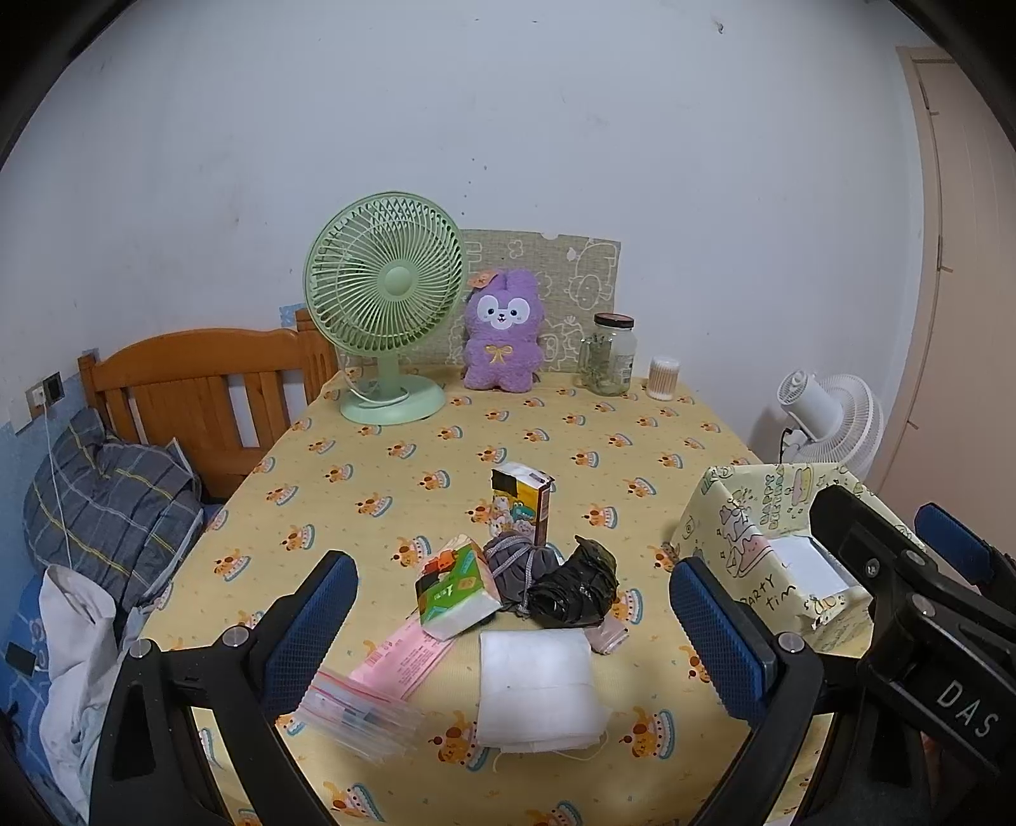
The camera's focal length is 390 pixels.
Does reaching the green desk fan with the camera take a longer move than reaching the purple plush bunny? no
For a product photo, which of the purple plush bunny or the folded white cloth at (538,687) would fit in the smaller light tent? the folded white cloth
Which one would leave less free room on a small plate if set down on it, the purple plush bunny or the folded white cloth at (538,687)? the purple plush bunny
